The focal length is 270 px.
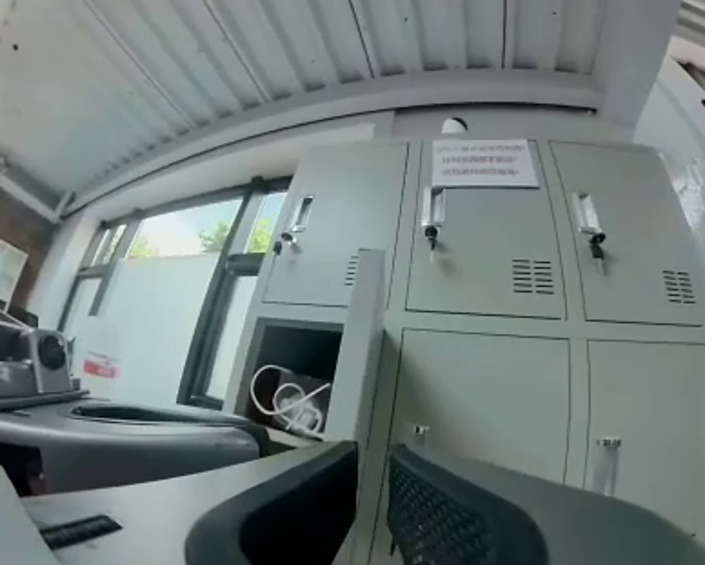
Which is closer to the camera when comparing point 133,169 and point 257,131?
point 257,131

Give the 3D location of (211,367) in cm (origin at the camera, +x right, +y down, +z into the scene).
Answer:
(-79.5, 46.7, 141.5)

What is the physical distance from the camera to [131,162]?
7.186ft

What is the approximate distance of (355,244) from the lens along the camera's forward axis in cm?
52.6

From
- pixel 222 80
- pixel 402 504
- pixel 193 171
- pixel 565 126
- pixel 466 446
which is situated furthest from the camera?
pixel 193 171

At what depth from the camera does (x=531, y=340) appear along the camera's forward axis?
352 mm

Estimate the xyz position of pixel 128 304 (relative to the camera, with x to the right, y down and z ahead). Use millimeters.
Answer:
(-1917, 154, 2003)

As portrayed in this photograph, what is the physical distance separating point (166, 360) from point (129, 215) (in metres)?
2.008

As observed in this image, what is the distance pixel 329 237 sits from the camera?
55.3 cm

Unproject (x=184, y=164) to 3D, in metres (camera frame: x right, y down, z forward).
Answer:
(-1.309, -0.930, 1.911)

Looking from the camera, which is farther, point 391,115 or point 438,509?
point 391,115

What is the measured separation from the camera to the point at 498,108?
1198 millimetres

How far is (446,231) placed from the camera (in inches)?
18.71

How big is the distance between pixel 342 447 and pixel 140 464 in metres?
0.070

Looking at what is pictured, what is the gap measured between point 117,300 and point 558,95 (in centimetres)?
348.4

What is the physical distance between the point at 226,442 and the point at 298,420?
1.233ft

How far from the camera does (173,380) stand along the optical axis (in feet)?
4.975

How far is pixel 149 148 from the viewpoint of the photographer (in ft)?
6.868

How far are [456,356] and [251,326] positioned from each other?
0.383 m

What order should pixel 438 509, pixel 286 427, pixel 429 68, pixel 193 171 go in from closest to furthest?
pixel 438 509
pixel 286 427
pixel 429 68
pixel 193 171

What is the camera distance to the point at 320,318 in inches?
18.92

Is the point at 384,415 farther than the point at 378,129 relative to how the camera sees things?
No

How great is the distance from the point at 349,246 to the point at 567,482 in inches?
20.73
